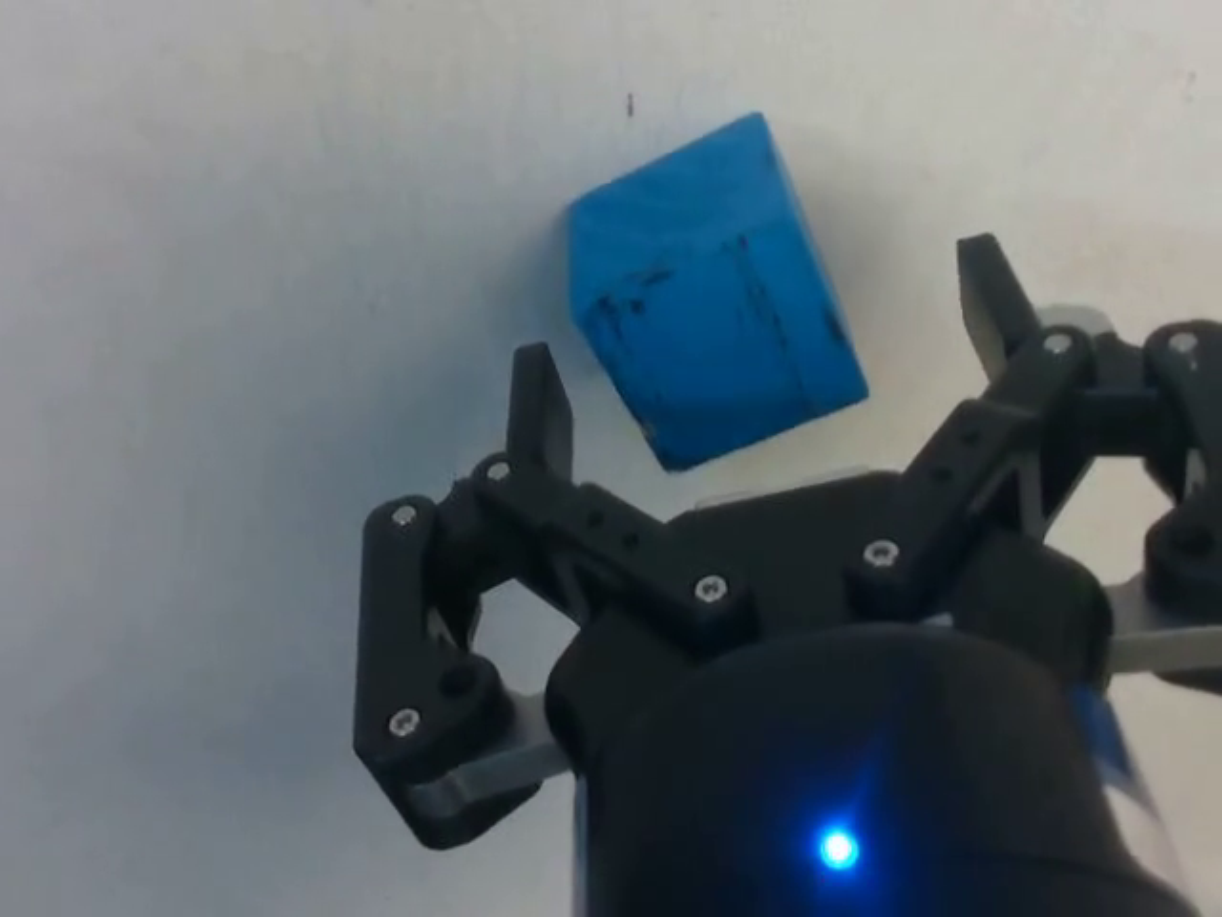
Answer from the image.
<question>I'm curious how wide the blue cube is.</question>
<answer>About 4.9cm across.</answer>
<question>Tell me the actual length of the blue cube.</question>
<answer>Approximately 6.9cm.</answer>
